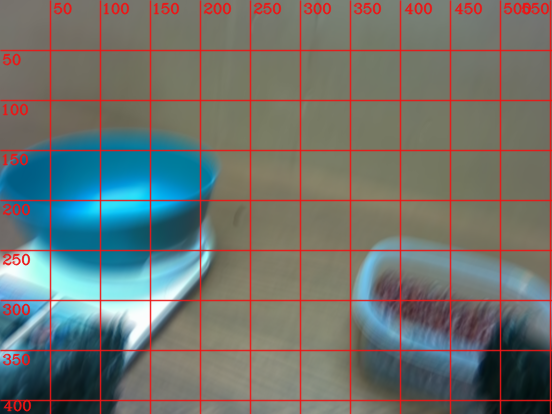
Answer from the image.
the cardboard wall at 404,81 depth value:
53.0cm
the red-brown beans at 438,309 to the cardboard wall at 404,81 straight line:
35.6cm
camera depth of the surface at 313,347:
31.4cm
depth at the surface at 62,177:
37.3cm
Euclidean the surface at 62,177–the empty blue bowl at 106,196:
4.4cm
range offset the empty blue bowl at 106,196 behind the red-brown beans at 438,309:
9.9cm
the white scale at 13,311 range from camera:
29.8cm
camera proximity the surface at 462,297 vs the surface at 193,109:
the surface at 462,297
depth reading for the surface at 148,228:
28.6cm
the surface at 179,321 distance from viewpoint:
32.7cm
